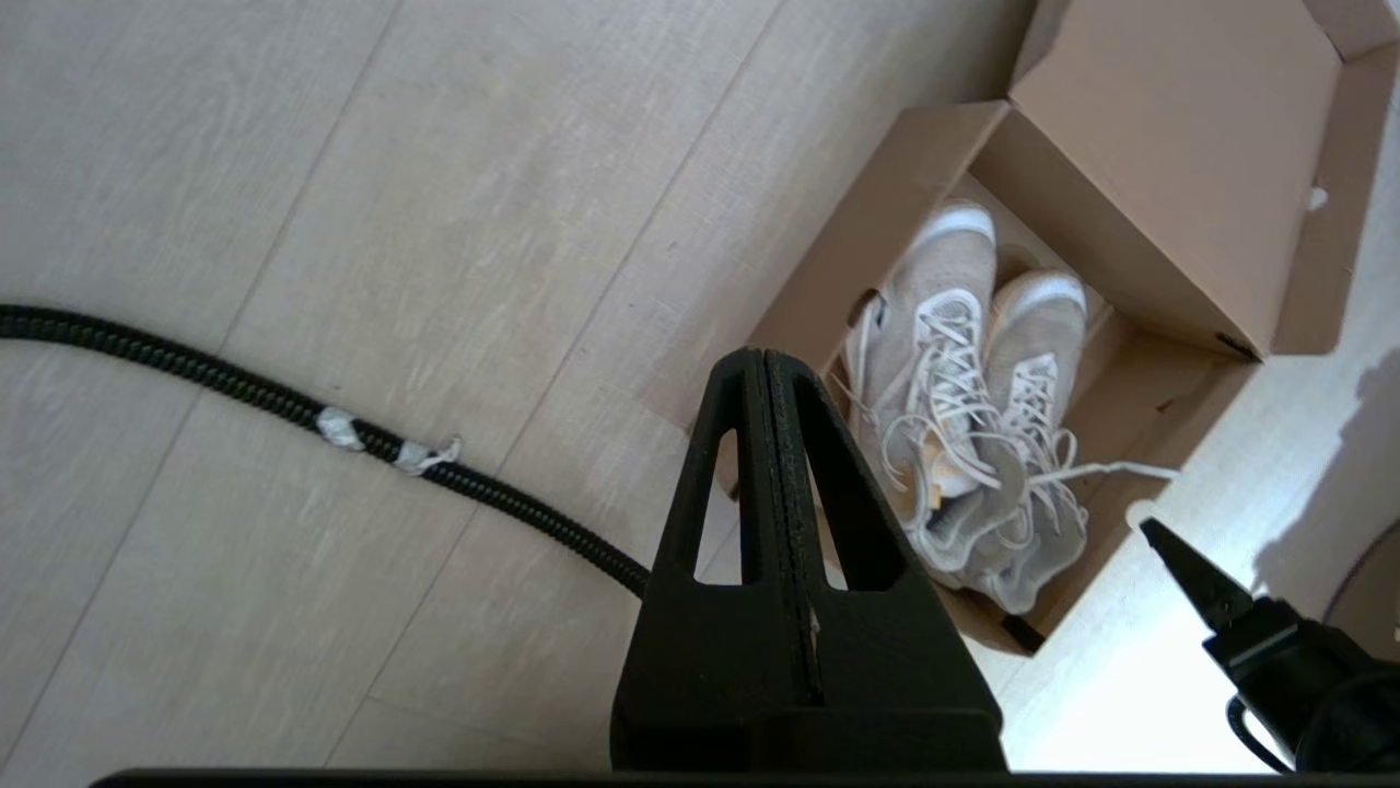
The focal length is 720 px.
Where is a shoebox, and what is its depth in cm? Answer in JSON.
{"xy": [1168, 157], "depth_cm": 49.9}
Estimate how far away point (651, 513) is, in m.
0.605
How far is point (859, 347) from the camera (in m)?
0.560
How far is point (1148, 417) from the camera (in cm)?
61.0
